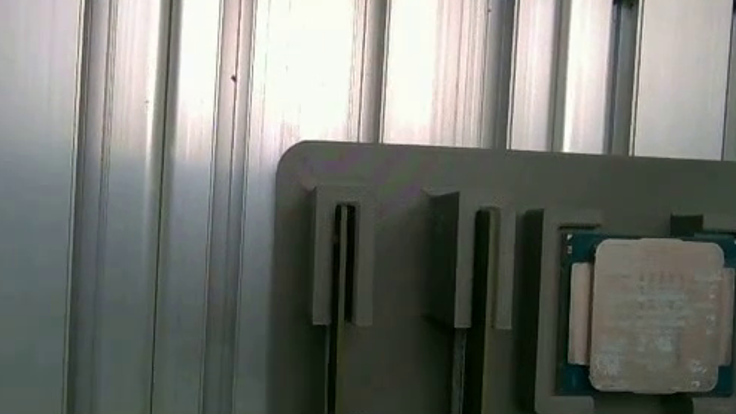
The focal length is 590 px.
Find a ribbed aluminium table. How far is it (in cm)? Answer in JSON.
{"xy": [49, 261], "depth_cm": 17.0}
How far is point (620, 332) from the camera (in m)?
0.161
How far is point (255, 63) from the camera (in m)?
0.173
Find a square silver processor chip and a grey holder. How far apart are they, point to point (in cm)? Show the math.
Square silver processor chip: pixel (654, 316), depth ≈ 16.1 cm
Grey holder: pixel (405, 200), depth ≈ 17.0 cm
Gap across the image ≈ 7.5 cm
Depth gap = 17.0 - 16.1 = 0.9 cm
Distance = √(gap across the image² + depth gap²) = √(7.5² + 0.9²) = 7.6 cm
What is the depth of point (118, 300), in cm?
17.2
